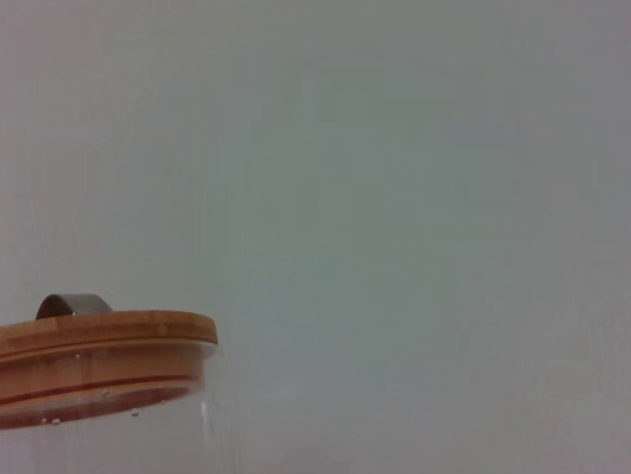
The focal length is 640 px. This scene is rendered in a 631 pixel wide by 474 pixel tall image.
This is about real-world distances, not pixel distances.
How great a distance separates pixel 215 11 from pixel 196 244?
163mm

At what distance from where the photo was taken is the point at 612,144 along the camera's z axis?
37.6 cm

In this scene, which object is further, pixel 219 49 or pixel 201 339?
pixel 219 49

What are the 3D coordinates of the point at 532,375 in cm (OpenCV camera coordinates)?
(12.8, 8.2, 37.8)

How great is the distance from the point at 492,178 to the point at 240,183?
16.6 cm

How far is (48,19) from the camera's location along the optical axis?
488mm

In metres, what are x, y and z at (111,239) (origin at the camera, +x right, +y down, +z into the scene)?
(-0.146, 0.002, 0.462)

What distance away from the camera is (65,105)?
1.575 ft

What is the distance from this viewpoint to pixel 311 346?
41.6 centimetres

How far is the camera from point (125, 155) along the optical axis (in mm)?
464

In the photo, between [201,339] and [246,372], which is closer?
[201,339]

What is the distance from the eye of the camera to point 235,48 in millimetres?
444

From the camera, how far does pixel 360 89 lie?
1.372 ft

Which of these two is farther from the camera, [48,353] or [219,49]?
[219,49]

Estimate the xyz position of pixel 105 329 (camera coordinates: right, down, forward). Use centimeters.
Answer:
(-9.2, 4.0, 28.2)

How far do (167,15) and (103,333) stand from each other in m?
0.268

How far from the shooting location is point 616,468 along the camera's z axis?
36.2cm

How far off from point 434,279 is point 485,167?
0.076 metres

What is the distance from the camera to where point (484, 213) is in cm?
39.2

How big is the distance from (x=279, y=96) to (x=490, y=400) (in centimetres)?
23.7

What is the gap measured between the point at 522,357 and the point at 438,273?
70mm
